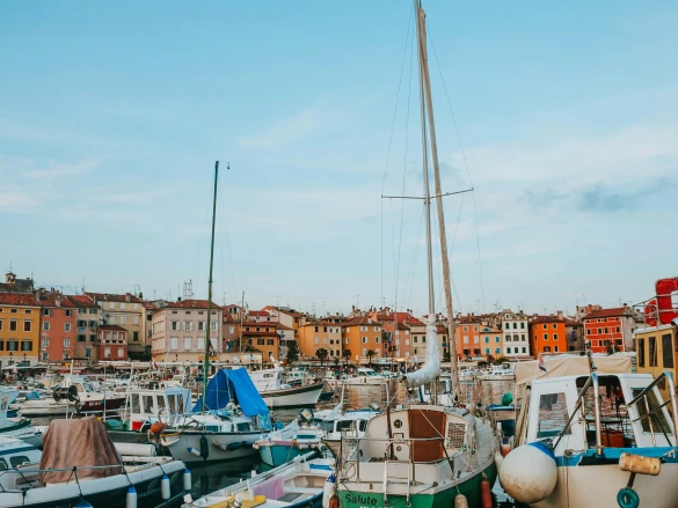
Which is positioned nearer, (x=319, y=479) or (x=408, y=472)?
(x=408, y=472)

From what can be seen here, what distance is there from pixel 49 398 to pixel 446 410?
1410 inches

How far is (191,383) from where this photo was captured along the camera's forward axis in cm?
5144

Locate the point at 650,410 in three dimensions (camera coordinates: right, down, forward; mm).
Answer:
(6378, 3212, 13129)

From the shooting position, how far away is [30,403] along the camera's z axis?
3879 centimetres

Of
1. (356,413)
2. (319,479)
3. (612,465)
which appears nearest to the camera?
(612,465)

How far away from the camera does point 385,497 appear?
11553 millimetres

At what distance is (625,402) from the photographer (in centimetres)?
1363

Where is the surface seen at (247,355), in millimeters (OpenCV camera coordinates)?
(-11380, 12689, 78096)

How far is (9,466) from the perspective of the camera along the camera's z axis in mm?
14265

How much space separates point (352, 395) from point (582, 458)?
56.3 metres

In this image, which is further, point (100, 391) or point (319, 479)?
point (100, 391)

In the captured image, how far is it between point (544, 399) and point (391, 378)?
11.7ft

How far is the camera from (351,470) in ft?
41.2

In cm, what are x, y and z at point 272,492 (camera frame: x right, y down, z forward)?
(-153, 553, 1452)

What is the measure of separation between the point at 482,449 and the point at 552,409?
2.04 meters

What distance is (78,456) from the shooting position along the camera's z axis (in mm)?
13341

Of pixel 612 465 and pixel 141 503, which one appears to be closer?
pixel 612 465

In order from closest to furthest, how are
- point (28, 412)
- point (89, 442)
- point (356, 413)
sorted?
point (89, 442) < point (356, 413) < point (28, 412)

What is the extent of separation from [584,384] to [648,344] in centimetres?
780

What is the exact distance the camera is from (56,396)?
19.7 meters

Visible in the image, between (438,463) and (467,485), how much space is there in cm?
107

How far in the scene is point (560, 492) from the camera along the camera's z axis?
465 inches
